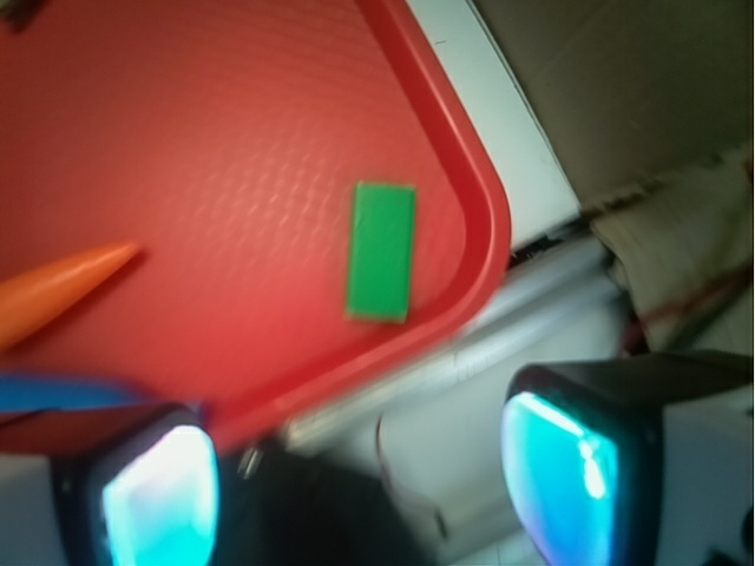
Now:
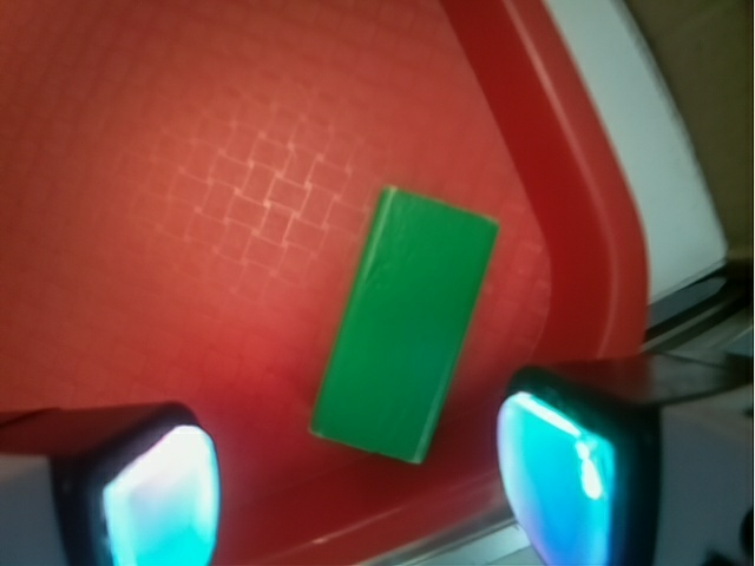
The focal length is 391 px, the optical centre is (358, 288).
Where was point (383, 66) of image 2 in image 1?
[383, 113]
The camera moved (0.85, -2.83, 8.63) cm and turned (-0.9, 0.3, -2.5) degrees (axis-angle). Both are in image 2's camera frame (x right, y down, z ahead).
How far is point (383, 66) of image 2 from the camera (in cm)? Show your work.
Match in image 1: (383, 113)
Lens distortion: small
Corrected for the turn = (383, 113) rotated by (0.9, -0.3, 2.5) degrees = (389, 107)
Disparity in y = 107 - 66 = 41 px
Pixels from centre = 107 - 288 = -181 px
Depth = (focal length · move down - pixels from centre · move ahead) / disparity = (391 · (-2.83) - (-181) · 8.63) / 41 = (-1106.53 - (-1562.03)) / 41 = 455.5 / 41 = 11.1 cm
